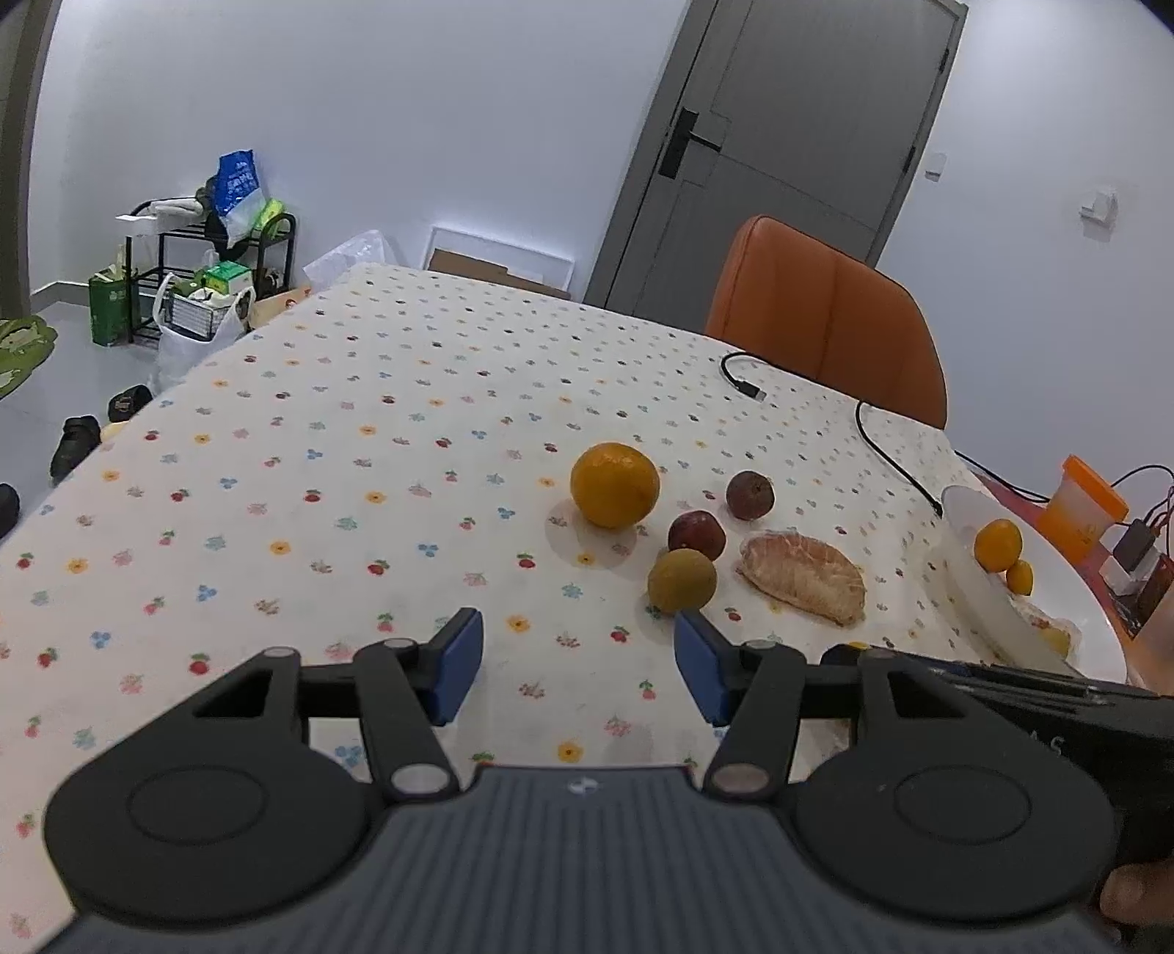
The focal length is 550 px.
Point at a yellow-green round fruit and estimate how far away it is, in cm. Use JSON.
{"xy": [682, 581], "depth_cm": 20.2}
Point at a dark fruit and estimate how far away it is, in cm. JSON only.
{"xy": [698, 531], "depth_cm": 22.9}
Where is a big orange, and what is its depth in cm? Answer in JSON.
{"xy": [613, 478], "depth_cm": 22.5}
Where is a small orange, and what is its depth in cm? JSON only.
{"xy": [1000, 541], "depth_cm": 30.9}
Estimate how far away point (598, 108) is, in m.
1.324
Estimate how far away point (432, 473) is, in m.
0.235
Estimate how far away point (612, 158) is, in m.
1.419
